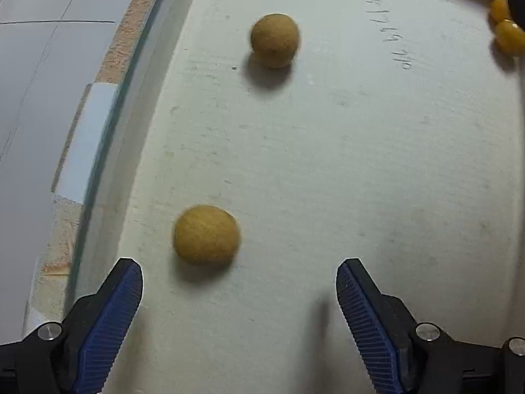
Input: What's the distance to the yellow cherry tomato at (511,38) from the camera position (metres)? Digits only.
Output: 0.135
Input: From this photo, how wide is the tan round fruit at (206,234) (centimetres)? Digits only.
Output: 2.6
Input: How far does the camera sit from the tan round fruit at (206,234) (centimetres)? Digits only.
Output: 12.5
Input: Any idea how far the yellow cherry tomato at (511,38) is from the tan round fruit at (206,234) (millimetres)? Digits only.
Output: 195
